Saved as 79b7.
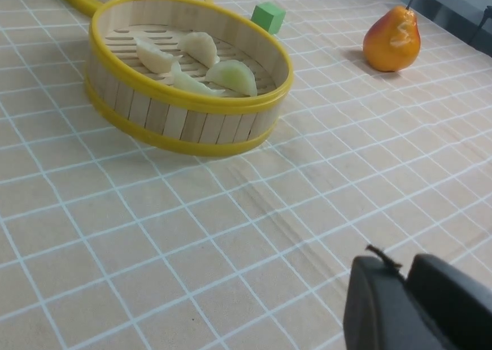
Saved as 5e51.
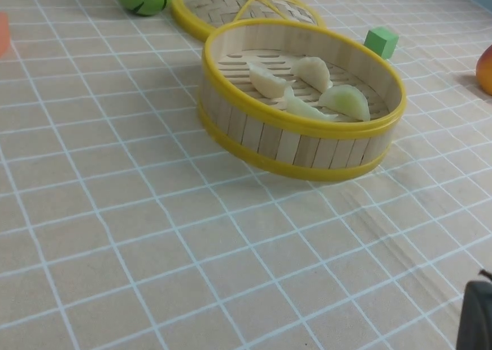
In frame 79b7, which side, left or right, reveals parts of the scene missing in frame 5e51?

Right.

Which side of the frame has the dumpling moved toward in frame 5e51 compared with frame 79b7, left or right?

Right.

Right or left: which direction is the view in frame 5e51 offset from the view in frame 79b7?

Left.

